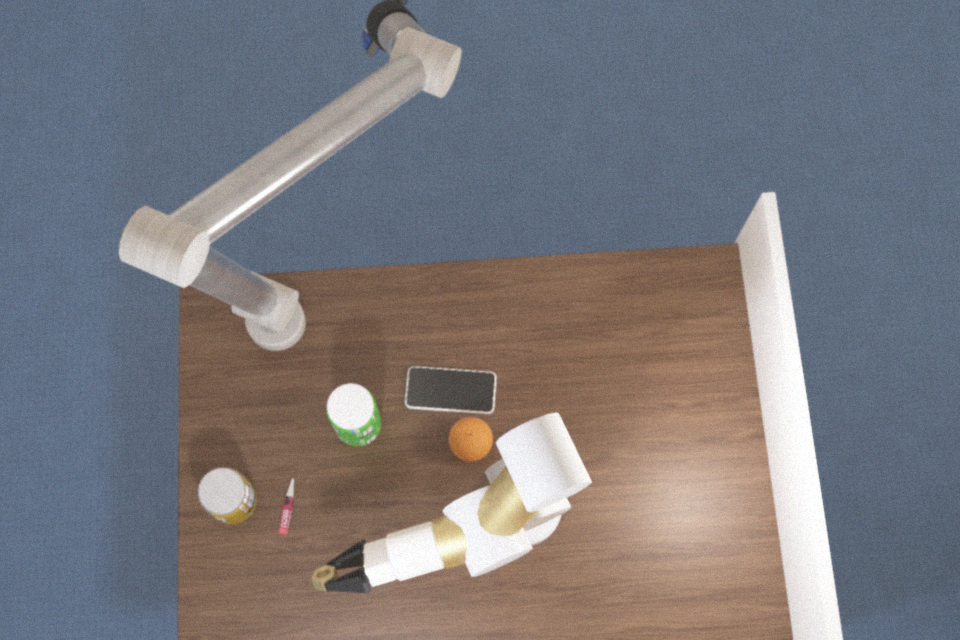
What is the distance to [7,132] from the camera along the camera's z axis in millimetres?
3046

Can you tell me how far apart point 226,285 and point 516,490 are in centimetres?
47.9

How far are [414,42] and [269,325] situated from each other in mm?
521

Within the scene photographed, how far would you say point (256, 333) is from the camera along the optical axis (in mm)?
2019

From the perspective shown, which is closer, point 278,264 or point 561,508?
point 561,508

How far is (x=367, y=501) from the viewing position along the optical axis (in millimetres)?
1972

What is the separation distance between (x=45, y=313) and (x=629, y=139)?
4.853 ft

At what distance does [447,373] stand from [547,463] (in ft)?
1.608

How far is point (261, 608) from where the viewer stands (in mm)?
1923

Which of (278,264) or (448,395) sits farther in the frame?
(278,264)

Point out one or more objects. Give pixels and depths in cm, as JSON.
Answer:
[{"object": "nut", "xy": [323, 576], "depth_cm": 172.4}]

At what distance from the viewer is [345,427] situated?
1.873 metres

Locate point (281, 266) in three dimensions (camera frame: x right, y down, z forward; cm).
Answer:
(-47.9, -12.9, 294.1)

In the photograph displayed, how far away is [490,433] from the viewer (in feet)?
6.424

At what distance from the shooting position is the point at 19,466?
9.179 ft

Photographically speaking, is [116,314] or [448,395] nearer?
[448,395]

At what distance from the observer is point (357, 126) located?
1.610 metres

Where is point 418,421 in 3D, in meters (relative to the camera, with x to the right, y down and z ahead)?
(-0.101, 0.167, 2.011)
